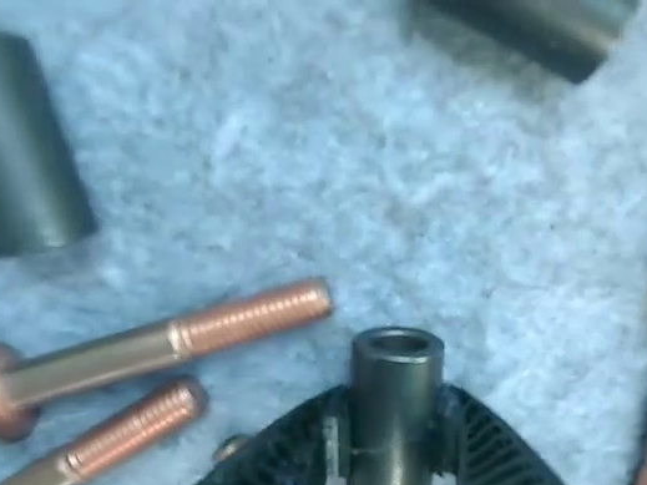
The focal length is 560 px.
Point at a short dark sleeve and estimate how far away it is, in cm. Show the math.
Pixel: (394, 362)
Opposite edges: (348, 418), (432, 426)
Span in pixels = √((432 - 348)² + (426 - 418)²) = 84 px
Real span ≈ 1.6 cm
Depth = focal length × real span / span in pixels = 560 × 1.6 / 84 = 10.7 cm
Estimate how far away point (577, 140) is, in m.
0.10
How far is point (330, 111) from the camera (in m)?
0.10
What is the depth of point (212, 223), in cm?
10.8
